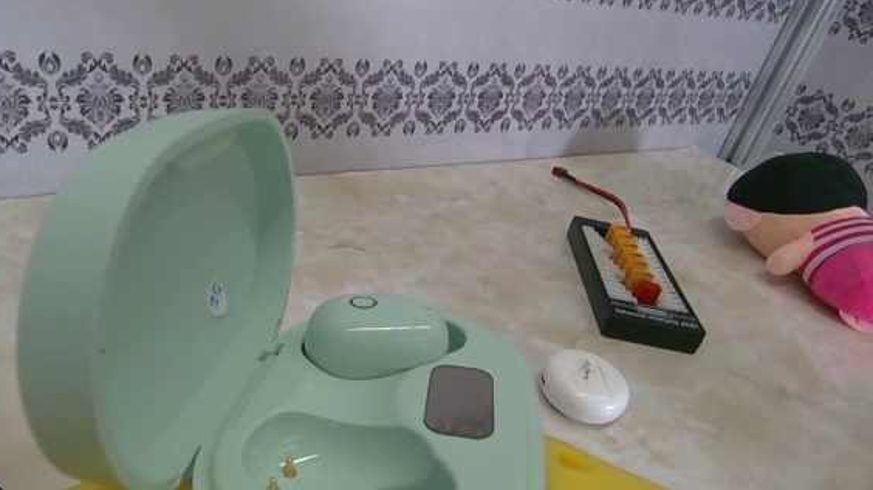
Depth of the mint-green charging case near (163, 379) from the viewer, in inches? Around 3.0 inches
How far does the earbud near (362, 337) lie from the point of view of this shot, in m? Around 0.085 meters
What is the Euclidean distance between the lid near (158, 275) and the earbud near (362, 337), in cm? Around 2.8 centimeters
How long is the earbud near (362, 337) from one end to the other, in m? Around 0.021 meters
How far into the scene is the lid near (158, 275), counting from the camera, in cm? Around 7.8 centimeters
